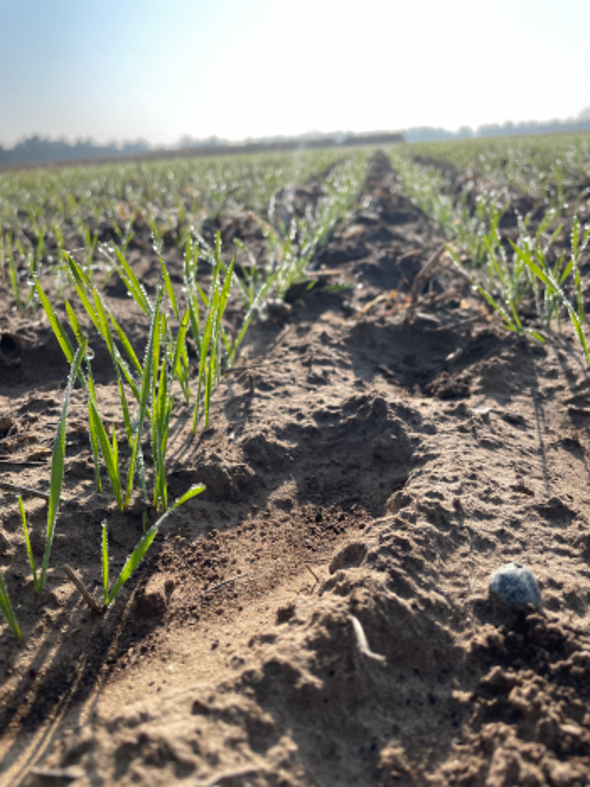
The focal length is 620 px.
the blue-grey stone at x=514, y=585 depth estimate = 25 centimetres
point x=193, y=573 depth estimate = 30 centimetres
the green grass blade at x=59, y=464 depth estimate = 24 centimetres
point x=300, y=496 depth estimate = 35 centimetres
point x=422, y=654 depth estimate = 24 centimetres
